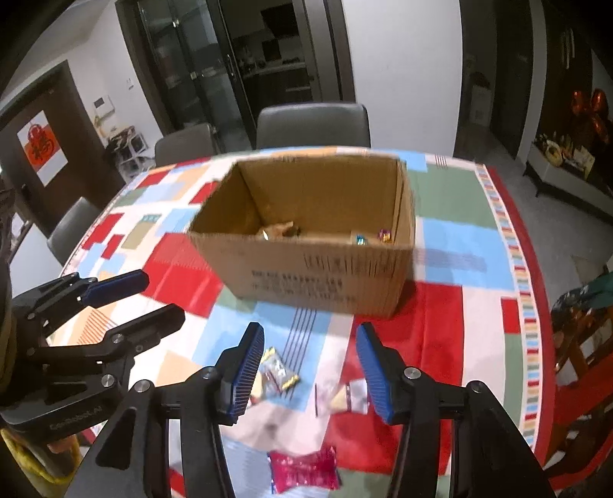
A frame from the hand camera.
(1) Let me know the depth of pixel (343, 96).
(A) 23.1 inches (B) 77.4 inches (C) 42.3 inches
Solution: C
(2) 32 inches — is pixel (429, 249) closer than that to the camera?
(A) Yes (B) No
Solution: A
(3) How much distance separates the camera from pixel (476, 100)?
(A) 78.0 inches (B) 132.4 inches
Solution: A
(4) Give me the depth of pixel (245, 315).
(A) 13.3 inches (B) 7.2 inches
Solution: A
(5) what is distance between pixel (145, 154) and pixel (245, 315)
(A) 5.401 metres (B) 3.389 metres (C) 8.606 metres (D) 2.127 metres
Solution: D
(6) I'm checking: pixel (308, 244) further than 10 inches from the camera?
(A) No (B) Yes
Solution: A
